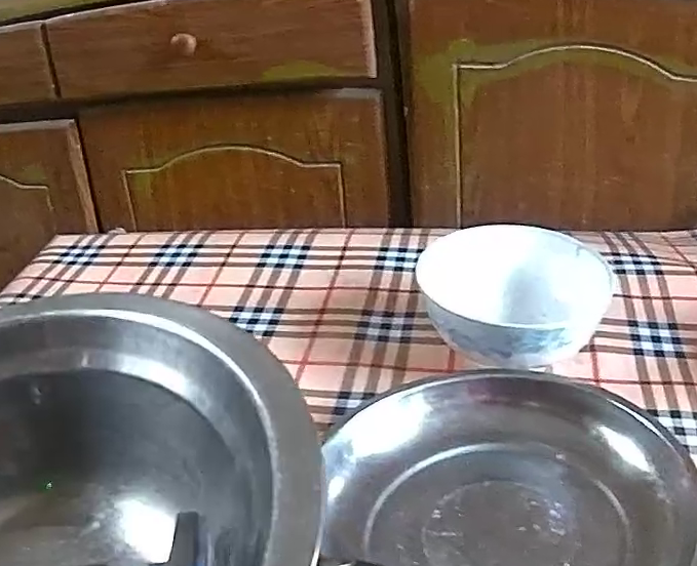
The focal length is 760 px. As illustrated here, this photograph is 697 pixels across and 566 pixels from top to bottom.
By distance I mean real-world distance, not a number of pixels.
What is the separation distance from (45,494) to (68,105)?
787 mm

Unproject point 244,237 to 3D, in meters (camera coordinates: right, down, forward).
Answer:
(-0.095, -0.043, 0.706)

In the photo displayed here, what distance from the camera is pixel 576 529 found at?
371 mm

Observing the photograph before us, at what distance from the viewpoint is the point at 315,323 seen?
0.57 m

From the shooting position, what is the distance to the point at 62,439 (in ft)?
0.58

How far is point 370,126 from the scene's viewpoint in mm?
822

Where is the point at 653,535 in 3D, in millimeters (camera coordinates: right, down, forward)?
(158, 122, 351)

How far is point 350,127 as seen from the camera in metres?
0.83

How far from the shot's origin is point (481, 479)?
408 mm

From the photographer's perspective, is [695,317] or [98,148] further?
[98,148]

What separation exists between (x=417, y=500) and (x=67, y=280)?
406mm

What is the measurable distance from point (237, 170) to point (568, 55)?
39.2 cm

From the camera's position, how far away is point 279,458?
4.73 inches

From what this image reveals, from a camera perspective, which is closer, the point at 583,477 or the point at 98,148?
the point at 583,477

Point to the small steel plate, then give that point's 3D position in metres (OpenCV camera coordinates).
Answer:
(516, 511), at (0.092, 0.118, 0.387)

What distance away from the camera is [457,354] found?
0.53 metres

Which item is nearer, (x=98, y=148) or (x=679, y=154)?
(x=679, y=154)

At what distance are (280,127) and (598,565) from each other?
61.3 cm
